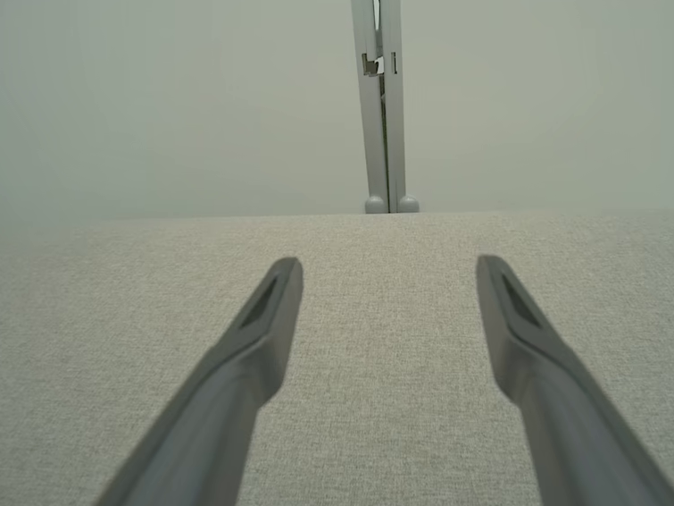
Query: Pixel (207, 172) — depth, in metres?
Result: 0.883 metres
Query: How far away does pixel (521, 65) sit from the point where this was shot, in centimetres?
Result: 67.3 centimetres
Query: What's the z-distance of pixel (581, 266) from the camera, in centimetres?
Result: 36.0 centimetres
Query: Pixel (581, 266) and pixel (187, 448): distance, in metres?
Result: 0.373 metres
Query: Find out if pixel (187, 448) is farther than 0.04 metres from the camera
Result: Yes
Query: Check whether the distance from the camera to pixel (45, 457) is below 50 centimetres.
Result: Yes
